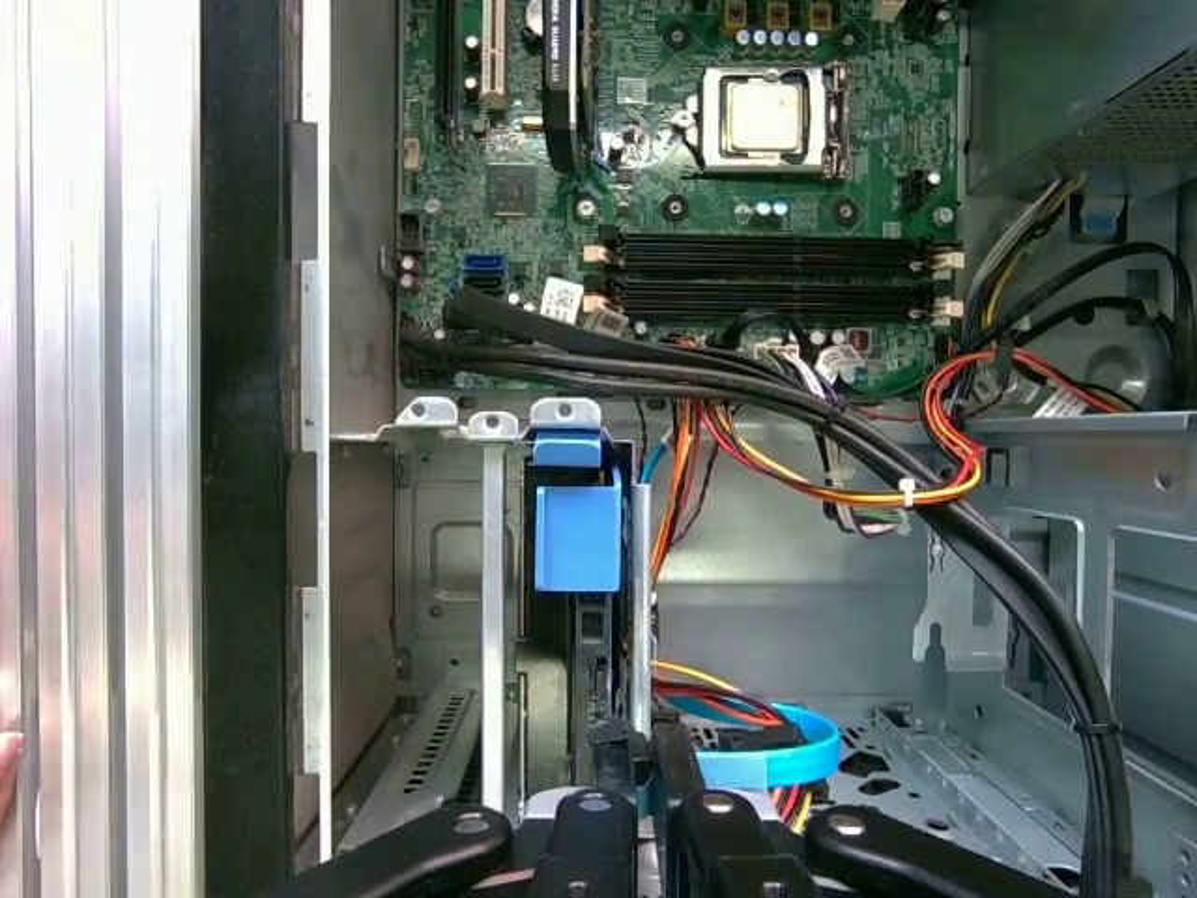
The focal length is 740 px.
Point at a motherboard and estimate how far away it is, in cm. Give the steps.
Pixel: (646, 169)
Opposite edges: (401, 197), (956, 197)
Apparent size = 956 − 401 = 555 px
True size ≈ 24.7 cm
Distance = focal length × true size ÷ apparent size = 740 × 24.7 ÷ 555 = 32.9 cm
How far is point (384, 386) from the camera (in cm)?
31.3
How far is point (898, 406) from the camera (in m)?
0.33
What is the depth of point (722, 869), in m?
0.09
